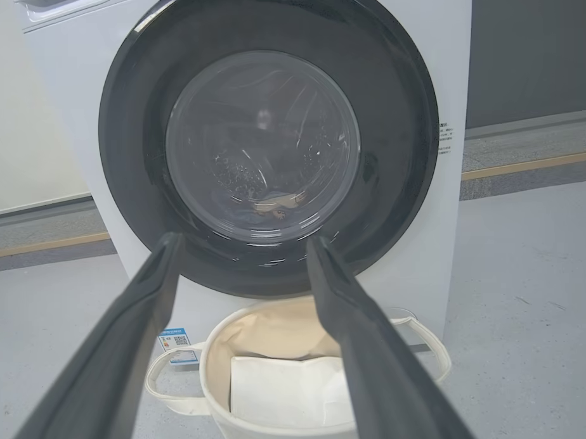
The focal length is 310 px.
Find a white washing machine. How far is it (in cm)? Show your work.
Pixel: (260, 102)
Edges: (80, 164), (460, 164)
Apparent size = 460 - 80 = 380 px
Physical size ≈ 59.2 cm
Depth = focal length * physical size / apparent size = 310 * 59.2 / 380 = 48.3 cm
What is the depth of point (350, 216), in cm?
50.1
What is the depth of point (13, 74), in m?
1.30
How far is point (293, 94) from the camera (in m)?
0.45
